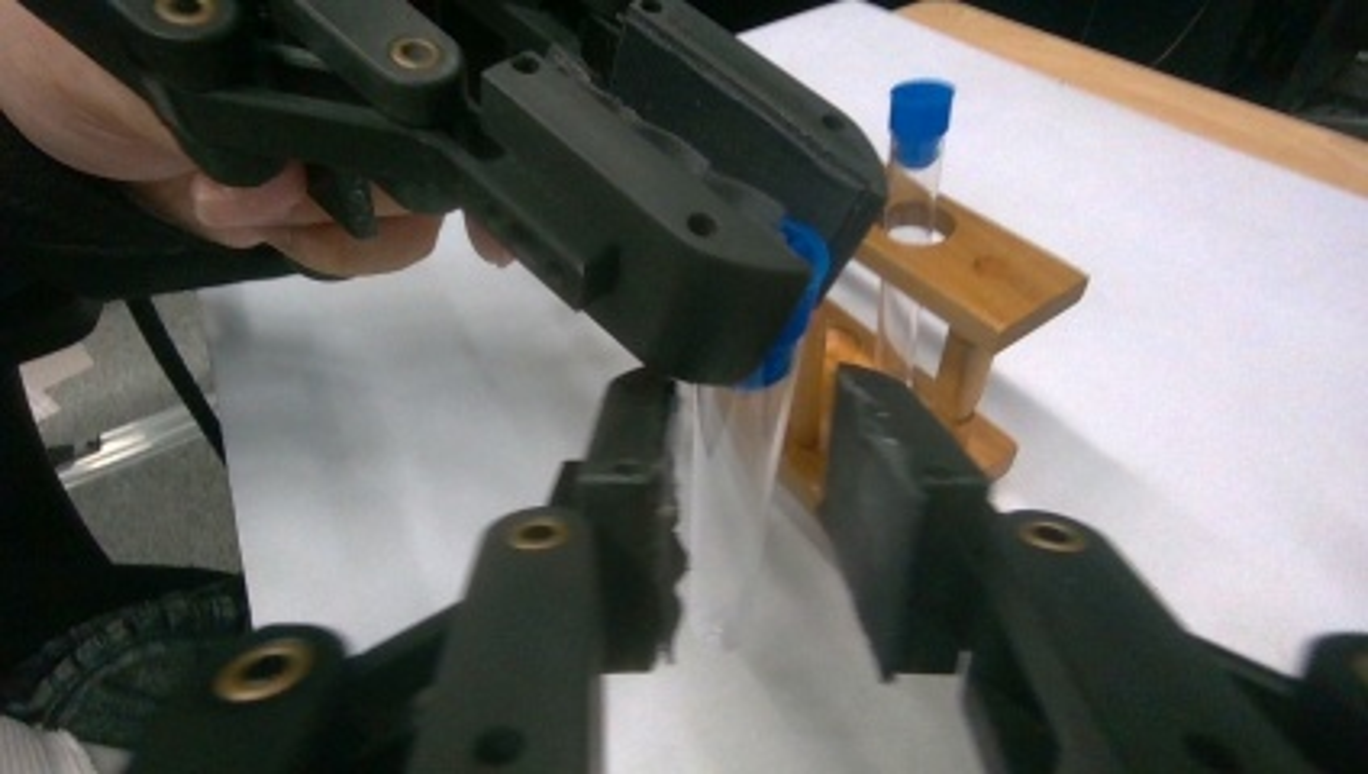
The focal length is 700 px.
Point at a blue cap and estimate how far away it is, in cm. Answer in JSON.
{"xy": [917, 117], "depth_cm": 18.2}
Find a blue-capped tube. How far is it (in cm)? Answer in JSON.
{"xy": [737, 414], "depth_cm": 10.3}
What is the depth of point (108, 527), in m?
1.073
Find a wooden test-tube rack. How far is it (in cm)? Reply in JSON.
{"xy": [982, 278], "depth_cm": 18.6}
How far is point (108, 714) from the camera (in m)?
0.255
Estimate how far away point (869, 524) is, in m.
0.086
